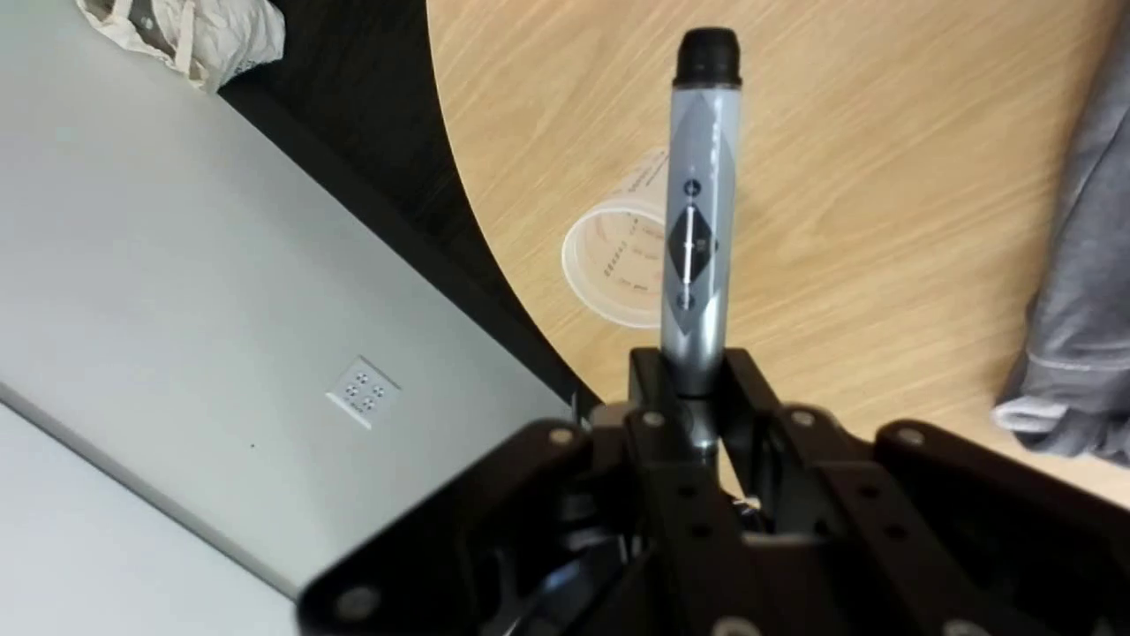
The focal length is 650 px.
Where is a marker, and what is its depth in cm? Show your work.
Pixel: (702, 203)
Endpoints: (666, 211), (732, 214)
Apparent span = √((732 − 666)² + (214 − 211)²) = 66 px
Physical span ≈ 1.5 cm
Distance from the camera = focal length × physical span / apparent span = 650 × 1.5 / 66 = 14.8 cm
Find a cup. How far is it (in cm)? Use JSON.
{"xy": [613, 265], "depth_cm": 44.5}
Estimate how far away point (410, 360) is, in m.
1.441
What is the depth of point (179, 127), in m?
1.307
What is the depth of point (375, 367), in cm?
138.6
